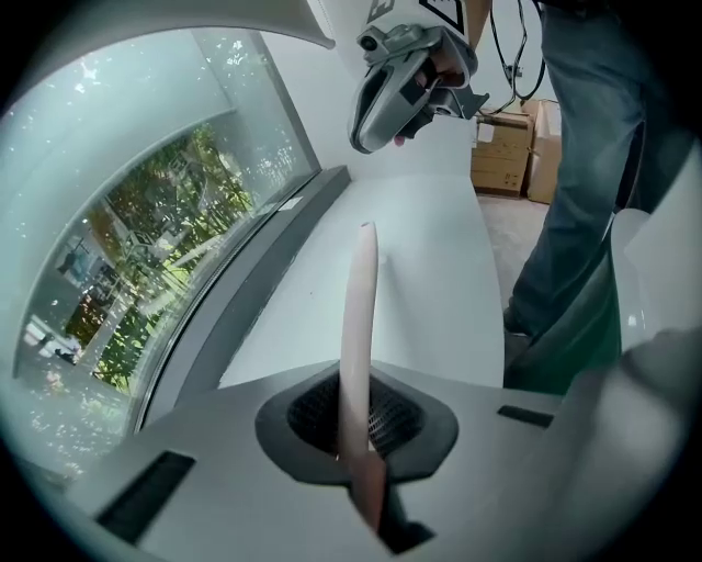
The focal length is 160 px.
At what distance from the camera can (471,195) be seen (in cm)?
24.2

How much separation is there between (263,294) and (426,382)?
22.2cm

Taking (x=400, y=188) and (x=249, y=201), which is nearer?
(x=400, y=188)

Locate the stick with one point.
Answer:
(359,319)

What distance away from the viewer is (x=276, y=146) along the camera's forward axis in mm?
361

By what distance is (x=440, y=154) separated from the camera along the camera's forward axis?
0.922ft

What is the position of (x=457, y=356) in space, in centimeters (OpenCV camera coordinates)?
(9.3, 6.6, 12.2)

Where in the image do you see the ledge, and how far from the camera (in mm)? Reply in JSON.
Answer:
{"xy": [417, 242], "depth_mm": 212}

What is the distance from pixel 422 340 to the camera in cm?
14.0

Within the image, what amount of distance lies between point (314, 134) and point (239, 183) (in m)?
0.239

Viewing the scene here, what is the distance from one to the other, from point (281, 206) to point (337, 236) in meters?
0.146

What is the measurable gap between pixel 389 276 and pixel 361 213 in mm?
155

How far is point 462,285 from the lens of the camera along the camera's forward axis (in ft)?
0.516

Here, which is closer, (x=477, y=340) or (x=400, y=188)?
(x=477, y=340)

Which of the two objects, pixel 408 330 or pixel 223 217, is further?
pixel 223 217

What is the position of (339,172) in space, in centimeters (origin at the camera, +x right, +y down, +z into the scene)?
(-2.7, -25.2, 35.1)

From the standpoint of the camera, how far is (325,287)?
8.36 inches

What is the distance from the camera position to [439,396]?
117 millimetres

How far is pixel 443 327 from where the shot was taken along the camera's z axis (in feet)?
0.460
